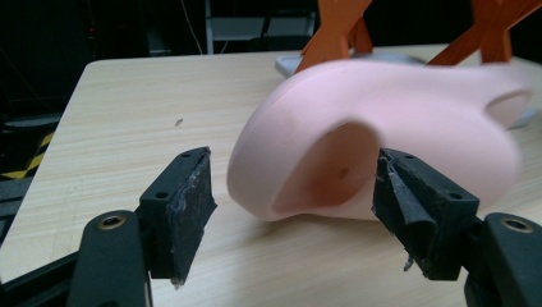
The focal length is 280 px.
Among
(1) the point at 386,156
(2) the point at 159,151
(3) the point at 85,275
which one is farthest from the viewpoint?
(2) the point at 159,151

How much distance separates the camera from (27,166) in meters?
1.106

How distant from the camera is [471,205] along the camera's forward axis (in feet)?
0.220

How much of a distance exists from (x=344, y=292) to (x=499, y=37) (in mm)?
390

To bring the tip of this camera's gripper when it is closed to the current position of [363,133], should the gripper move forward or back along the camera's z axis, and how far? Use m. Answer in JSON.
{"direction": "forward", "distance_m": 0.030}

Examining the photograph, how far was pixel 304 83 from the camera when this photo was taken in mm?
143

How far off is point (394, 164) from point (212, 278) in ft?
0.380

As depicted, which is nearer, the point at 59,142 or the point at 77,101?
the point at 59,142

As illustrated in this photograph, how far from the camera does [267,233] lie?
18.1 cm

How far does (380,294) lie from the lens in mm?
152

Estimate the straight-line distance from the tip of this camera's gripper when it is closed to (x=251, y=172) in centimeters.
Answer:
3.6

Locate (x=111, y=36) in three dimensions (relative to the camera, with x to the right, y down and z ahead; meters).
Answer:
(-0.940, -0.692, 1.625)

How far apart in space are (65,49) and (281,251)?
5.447ft

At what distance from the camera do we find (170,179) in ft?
0.260

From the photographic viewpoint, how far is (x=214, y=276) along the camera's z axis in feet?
0.506

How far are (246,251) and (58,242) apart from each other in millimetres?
114

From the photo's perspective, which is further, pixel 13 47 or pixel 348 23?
pixel 13 47

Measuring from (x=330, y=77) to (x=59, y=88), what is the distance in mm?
1703

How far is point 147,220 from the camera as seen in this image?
69 millimetres

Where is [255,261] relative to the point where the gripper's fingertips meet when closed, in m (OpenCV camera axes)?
(-0.019, 0.056, 0.050)

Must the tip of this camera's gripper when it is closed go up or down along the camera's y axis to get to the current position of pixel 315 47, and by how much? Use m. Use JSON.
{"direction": "up", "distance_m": 0.128}

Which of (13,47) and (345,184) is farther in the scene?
(13,47)

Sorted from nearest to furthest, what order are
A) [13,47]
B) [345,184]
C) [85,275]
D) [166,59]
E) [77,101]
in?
[85,275] < [345,184] < [77,101] < [166,59] < [13,47]

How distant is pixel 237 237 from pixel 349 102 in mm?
107

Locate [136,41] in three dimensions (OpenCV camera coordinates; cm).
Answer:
(-75.1, -62.4, 153.3)

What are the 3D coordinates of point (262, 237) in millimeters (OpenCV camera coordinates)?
(-5, 54, 178)

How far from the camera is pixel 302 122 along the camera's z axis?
0.450 ft
